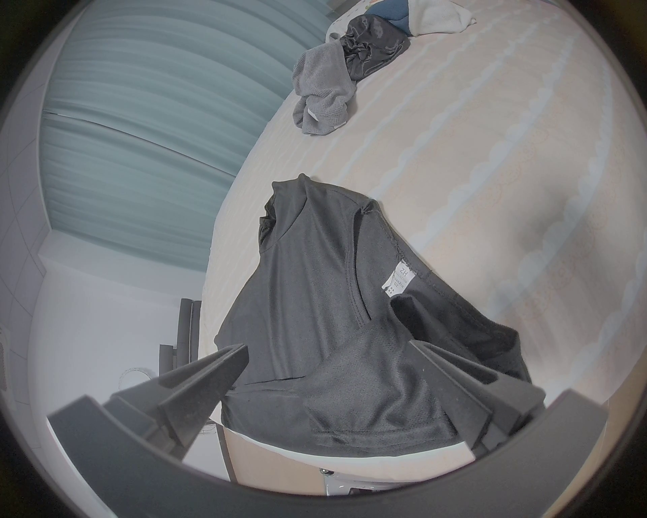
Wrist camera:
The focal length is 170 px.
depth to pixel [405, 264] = 14.0 centimeters
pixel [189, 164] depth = 117.5 centimeters
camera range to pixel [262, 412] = 23.9 centimeters
